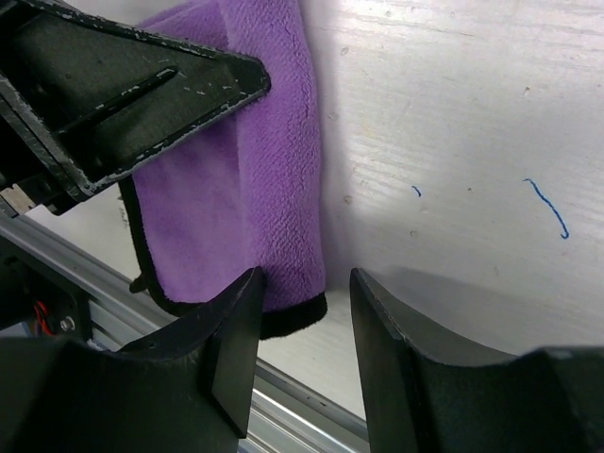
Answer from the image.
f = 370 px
Q1. What's the remaining forward stroke to the purple towel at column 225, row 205?
A. 43 millimetres B. 30 millimetres
A1. A. 43 millimetres

Q2. Which direction and how far sideways to align the fingertips with the purple towel?
A. right: 40 millimetres B. left: 40 millimetres
A2. B. left: 40 millimetres

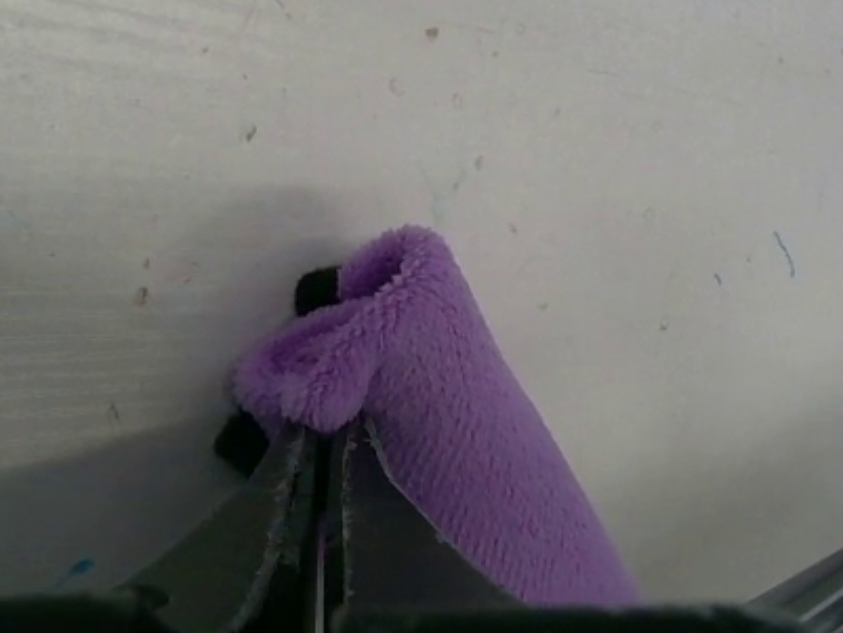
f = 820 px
Q3. Which direction and how far sideways to align the fingertips with the small purple towel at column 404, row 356?
A3. right: 13 millimetres

